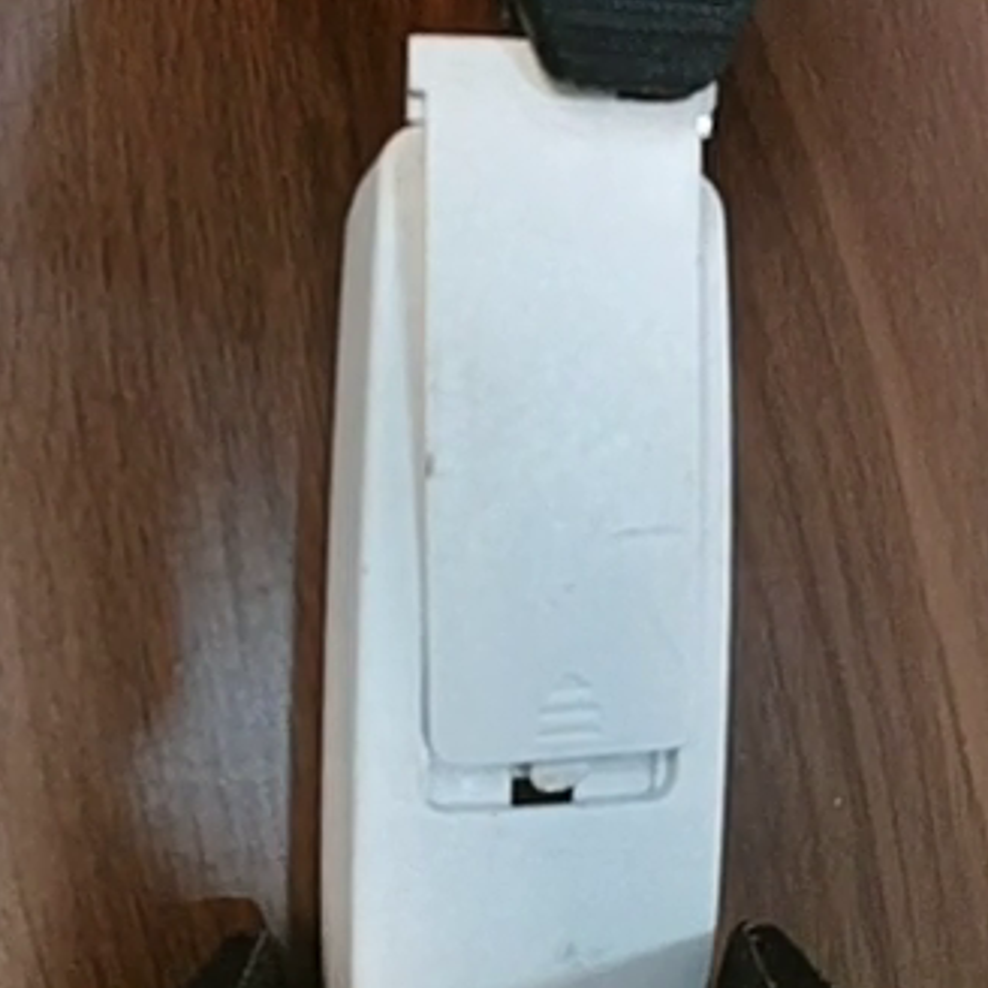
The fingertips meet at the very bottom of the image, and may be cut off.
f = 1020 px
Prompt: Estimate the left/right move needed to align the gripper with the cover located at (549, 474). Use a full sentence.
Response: In the left-right direction, the cover located at (549, 474) is displaced from the claw by 0.3 cm to the right.

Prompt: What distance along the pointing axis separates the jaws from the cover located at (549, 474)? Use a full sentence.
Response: In the gripper's forward direction, the gap from the tips to the cover located at (549, 474) measures 1.3 cm.

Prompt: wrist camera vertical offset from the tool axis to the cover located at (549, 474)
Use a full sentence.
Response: Looking through the wrist camera, the vertical separation between the gripper's forward line and the cover located at (549, 474) is 5.1 cm up.

